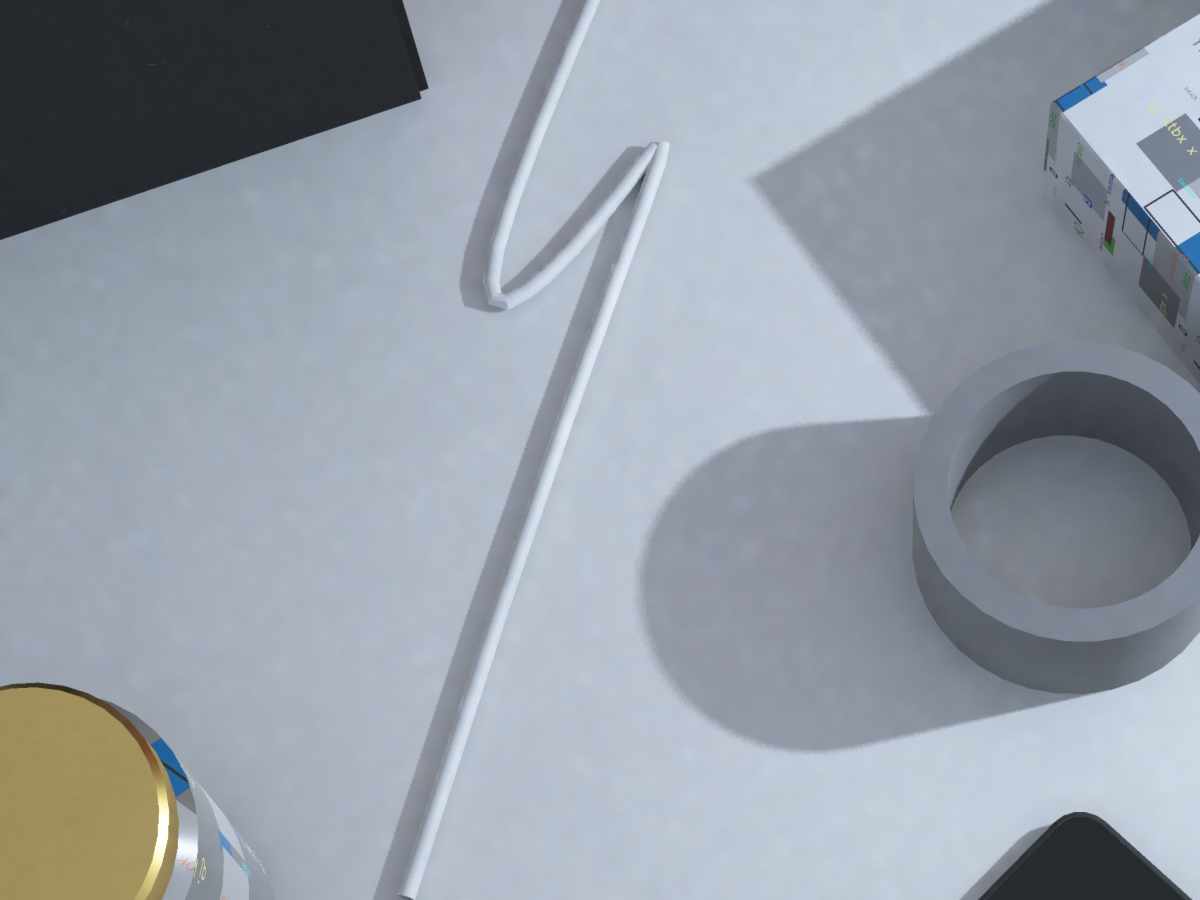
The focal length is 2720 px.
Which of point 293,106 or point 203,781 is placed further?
point 293,106

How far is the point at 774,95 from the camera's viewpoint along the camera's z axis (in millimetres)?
923

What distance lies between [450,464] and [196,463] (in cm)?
8.4

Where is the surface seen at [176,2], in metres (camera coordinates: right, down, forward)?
(-0.131, -0.139, 0.845)

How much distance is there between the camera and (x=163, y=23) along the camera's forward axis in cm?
85.2

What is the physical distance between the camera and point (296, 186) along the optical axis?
3.042ft

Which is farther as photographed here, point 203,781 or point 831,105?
point 831,105

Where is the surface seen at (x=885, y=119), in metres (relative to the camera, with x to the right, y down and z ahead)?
(0.096, -0.111, 0.915)

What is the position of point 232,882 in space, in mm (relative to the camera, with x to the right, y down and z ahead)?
(-103, 121, 762)

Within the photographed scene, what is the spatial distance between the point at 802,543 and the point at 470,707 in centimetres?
11.6

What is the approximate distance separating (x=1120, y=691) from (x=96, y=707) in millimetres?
311

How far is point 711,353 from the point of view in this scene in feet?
2.91

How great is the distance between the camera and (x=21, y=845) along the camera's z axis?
0.71 m

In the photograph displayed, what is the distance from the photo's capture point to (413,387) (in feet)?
2.93

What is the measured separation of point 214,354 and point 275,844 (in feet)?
0.56

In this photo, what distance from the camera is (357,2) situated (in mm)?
875

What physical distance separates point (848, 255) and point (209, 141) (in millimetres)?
218

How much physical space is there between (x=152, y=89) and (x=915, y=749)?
0.32 m

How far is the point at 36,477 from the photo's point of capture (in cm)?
89.3

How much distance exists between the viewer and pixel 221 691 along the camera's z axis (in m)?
0.86

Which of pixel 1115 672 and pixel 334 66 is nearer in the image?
pixel 1115 672
